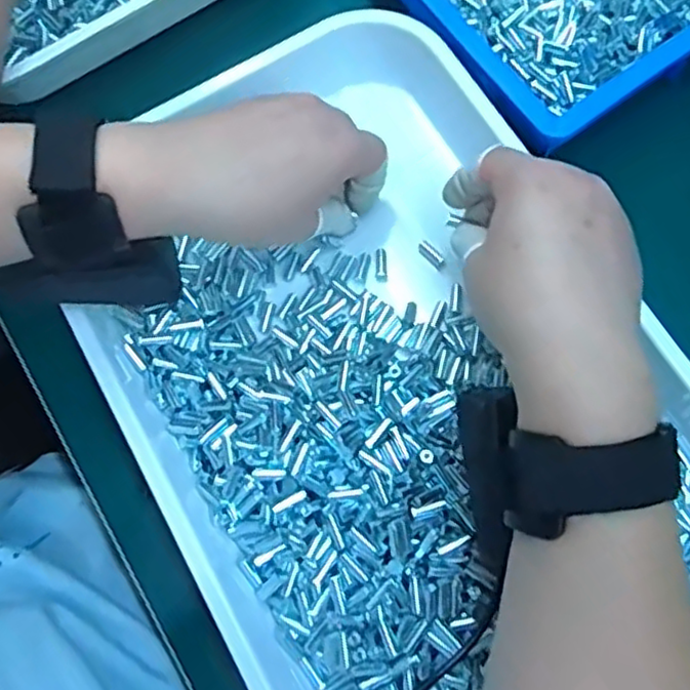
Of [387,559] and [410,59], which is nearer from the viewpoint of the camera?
[387,559]

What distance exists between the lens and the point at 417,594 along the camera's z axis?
0.32 metres

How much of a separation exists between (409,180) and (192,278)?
0.441 ft

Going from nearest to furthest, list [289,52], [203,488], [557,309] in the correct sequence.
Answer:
1. [557,309]
2. [203,488]
3. [289,52]

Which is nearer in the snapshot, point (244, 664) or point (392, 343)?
point (244, 664)

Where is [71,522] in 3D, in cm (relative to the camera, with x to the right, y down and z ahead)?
(-17.3, 11.2, 46.2)

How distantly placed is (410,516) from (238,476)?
0.08 metres

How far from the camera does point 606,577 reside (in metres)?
0.25

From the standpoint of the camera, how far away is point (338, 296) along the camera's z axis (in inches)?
14.76

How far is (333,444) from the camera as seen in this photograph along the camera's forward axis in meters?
0.33

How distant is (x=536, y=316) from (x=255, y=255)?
0.18 m

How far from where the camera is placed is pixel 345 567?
1.049ft

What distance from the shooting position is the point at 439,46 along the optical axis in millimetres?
362

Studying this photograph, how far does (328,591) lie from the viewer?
32.1cm

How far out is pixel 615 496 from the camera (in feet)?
0.75

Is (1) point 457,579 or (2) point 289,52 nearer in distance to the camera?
(1) point 457,579

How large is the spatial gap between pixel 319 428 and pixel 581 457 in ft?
0.45

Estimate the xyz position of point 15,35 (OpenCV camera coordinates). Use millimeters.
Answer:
(-195, -184, 418)

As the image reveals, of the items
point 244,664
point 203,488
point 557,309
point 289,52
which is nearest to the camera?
point 557,309

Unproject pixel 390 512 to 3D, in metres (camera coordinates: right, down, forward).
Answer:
(0.021, 0.076, 0.324)

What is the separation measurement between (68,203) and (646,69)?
11.32 inches

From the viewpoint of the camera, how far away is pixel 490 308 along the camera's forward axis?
267mm

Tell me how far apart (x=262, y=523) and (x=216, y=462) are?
37 mm
